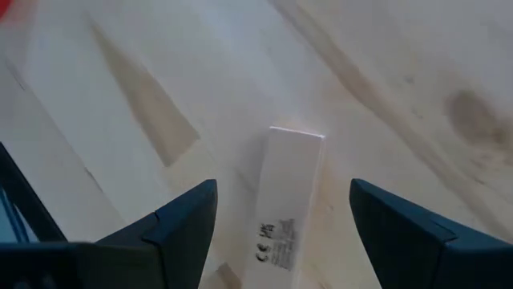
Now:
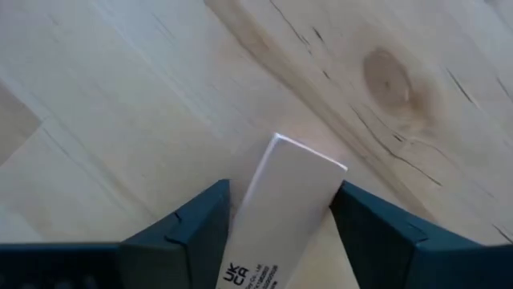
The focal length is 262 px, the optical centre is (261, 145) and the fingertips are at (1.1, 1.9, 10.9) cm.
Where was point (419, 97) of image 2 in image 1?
[502, 134]
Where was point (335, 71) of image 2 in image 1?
[422, 108]
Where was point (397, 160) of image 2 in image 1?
[476, 183]
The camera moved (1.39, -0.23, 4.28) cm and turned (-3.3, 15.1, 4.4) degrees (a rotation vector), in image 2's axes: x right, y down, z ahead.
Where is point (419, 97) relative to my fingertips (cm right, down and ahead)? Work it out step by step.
Same point in image 1: (502, 134)
Lens distortion: small
With the camera's turn undone = (502, 134) rotated by (3.3, -15.1, -4.4) degrees = (397, 109)
Parallax in x = 397 - 419 = -22 px
Pixels from centre = 397 - 261 = 136 px
Depth = (focal length * move right - pixels from centre * move ahead) / parallax = (262 * 1.39 - 136 * 4.28) / (-22) = (364.18 - 582.08) / (-22) = -217.9 / (-22) = 9.9 cm
Right of the camera = (x - centre x) * depth / focal length = (419 - 261) * 9.9 / 262 = 6.0 cm
Down from the camera = (y - centre y) * depth / focal length = (97 - 145) * 9.9 / 262 = -1.8 cm
From the fingertips = (right, down, depth) - fingertips = (6.0, -1.8, 9.9) - (1.1, 1.9, 10.9) = (4.9, -3.7, -1.0) cm
Would closing now pinch that exact spot? no
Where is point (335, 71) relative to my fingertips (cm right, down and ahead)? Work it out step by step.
Same point in image 1: (422, 108)
Lens distortion: small
With the camera's turn undone = (422, 108) rotated by (3.3, -15.1, -4.4) degrees = (336, 89)
Parallax in y = 89 - 71 = 18 px
Pixels from centre = 89 - 145 = -56 px
Depth = (focal length * move down - pixels from centre * move ahead) / parallax = (262 * (-0.23) - (-56) * 4.28) / 18 = (-60.26 - (-239.68)) / 18 = 179.42 / 18 = 10.0 cm
Right of the camera = (x - centre x) * depth / focal length = (335 - 261) * 10.0 / 262 = 2.8 cm
Down from the camera = (y - centre y) * depth / focal length = (71 - 145) * 10.0 / 262 = -2.8 cm
From the fingertips = (right, down, depth) - fingertips = (2.8, -2.8, 10.0) - (1.1, 1.9, 10.9) = (1.7, -4.7, -0.9) cm
Would closing now pinch that exact spot? no
